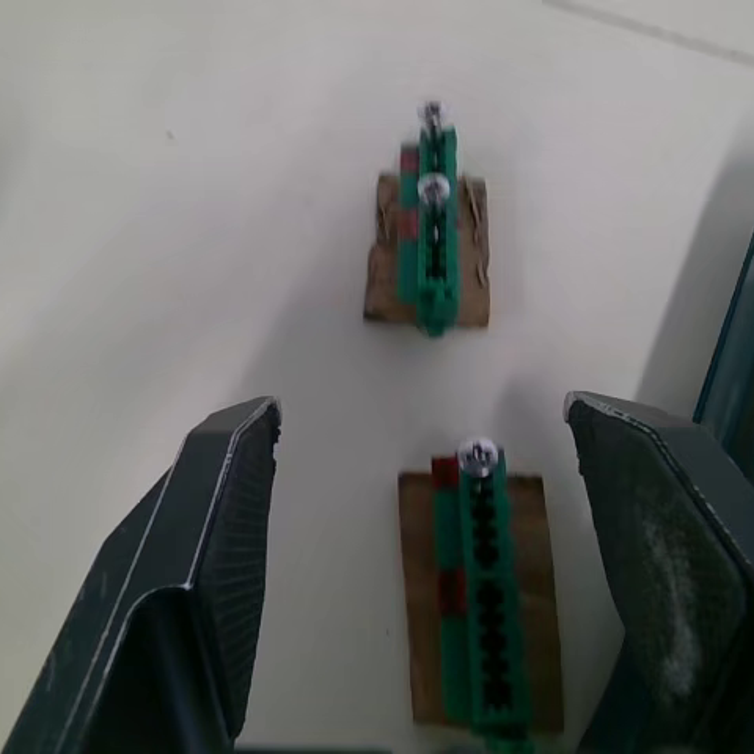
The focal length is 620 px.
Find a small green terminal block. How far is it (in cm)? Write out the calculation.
Location: (486, 690)
Edges: (440, 602), (517, 594)
Apparent size = √((517 - 440)² + (602 - 594)²) = 77 px
Physical size ≈ 1.3 cm
Depth = focal length × physical size / apparent size = 620 × 1.3 / 77 = 10.5 cm
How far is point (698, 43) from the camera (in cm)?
17.5
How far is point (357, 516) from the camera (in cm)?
12.2
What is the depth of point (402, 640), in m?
0.11
